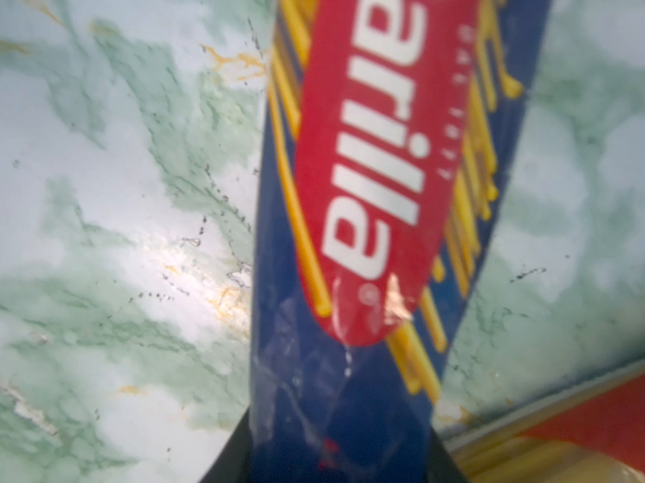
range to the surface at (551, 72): 96 mm
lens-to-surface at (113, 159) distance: 100 mm
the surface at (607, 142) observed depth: 100 mm
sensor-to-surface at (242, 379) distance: 113 mm
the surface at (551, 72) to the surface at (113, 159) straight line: 164 mm
